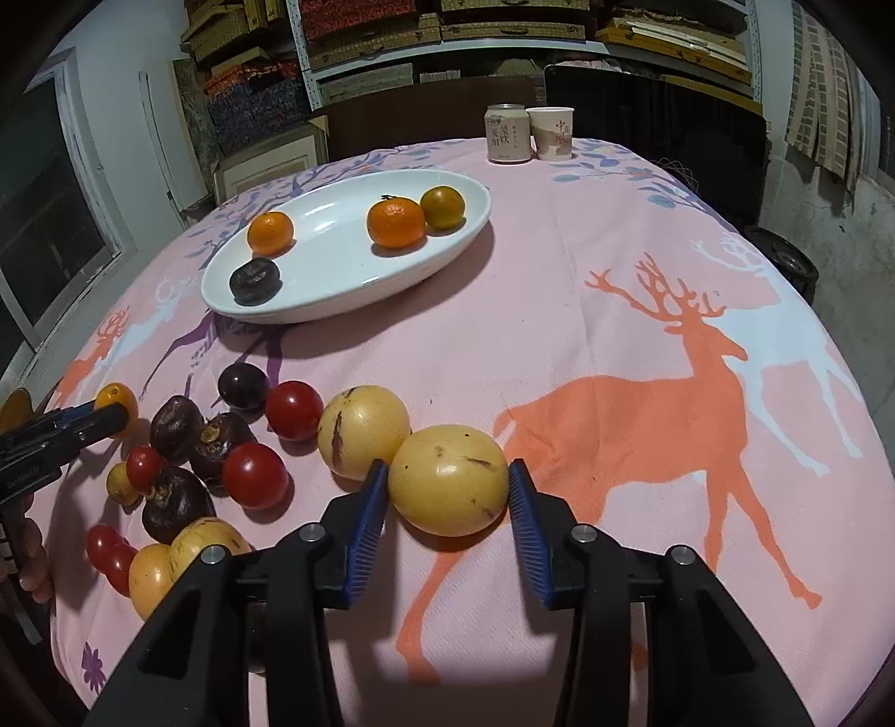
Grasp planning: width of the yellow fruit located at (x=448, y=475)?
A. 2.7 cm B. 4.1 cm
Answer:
B. 4.1 cm
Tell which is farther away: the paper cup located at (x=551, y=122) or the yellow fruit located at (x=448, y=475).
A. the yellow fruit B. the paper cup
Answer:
B. the paper cup
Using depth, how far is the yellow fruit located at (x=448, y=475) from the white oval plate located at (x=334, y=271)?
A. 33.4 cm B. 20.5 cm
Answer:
B. 20.5 cm
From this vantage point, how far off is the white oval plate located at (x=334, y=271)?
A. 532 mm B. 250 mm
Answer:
B. 250 mm
